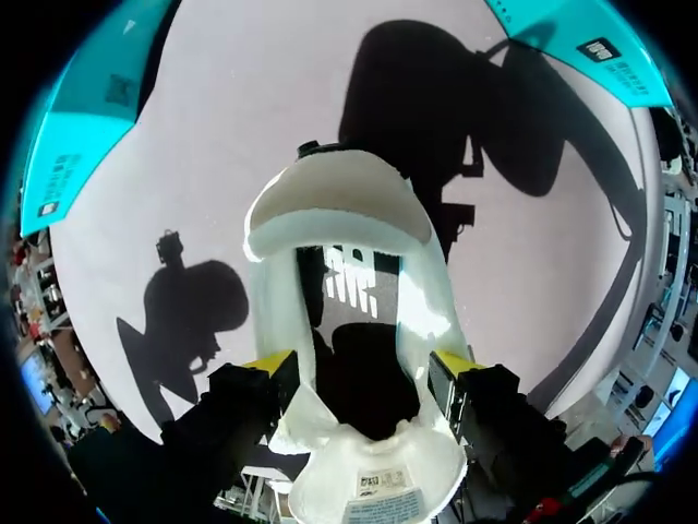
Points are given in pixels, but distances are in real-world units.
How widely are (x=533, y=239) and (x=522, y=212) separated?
0.03 metres

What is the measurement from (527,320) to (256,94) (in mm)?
334

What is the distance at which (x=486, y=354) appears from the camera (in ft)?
0.68

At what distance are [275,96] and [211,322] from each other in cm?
20.9

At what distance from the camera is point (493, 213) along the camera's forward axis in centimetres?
16.5

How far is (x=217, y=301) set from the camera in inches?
7.02

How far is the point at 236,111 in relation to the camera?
0.13m

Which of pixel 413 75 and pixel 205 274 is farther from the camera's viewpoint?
pixel 205 274

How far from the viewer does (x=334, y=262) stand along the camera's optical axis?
0.17 m

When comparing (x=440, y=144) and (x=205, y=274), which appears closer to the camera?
(x=440, y=144)

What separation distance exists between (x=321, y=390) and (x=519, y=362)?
23.7cm

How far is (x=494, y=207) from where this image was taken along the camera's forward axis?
0.536ft

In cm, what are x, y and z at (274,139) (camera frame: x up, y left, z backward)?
(9.6, 6.7, -14.1)

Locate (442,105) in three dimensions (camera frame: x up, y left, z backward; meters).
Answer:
(0.126, -0.060, -0.137)

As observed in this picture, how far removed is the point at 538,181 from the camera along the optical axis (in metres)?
0.16

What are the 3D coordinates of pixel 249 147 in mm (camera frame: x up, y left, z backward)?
(92, 88, -142)

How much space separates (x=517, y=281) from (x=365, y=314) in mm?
147

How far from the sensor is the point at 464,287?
183mm

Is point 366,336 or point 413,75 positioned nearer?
point 413,75

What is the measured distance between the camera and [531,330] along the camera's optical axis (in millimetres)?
205
